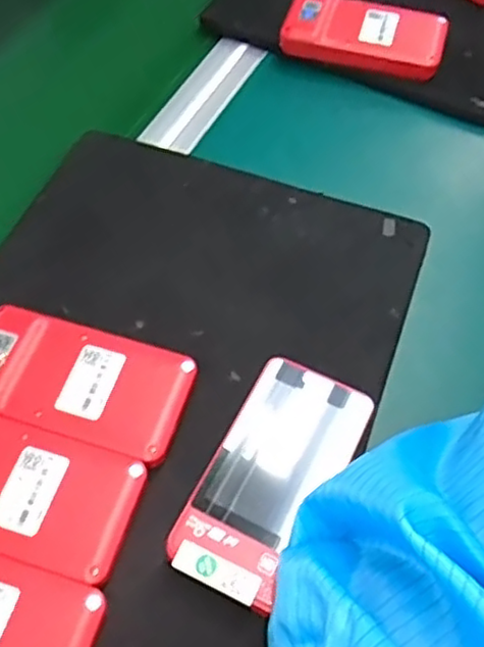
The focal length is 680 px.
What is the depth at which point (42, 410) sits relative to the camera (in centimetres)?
34.9

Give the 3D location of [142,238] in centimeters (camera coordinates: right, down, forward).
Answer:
(-6.3, -5.4, 43.0)

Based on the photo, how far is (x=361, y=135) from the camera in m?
0.484

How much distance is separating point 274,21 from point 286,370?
1.097 ft

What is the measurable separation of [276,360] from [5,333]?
148 mm

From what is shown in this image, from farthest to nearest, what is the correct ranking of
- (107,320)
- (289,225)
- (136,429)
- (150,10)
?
(150,10) > (289,225) > (107,320) > (136,429)

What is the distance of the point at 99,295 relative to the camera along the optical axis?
405 mm

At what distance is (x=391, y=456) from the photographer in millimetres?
295

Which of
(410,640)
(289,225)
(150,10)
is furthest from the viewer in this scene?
(150,10)

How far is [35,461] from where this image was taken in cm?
33.3

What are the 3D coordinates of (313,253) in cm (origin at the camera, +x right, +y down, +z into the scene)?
(4.4, -4.3, 42.4)

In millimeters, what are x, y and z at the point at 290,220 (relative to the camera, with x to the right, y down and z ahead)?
(31, -66, 437)

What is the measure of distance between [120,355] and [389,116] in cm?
27.6

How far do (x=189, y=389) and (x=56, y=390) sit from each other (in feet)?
0.227

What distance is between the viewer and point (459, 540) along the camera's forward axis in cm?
25.7

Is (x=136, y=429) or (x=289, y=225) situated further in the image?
(x=289, y=225)

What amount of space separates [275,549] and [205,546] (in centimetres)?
3.2

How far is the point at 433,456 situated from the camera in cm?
30.8

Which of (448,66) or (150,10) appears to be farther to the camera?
(150,10)

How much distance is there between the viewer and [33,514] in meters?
0.319

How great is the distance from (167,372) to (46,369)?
0.212 ft

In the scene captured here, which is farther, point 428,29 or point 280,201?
point 428,29

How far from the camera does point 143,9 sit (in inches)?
51.15
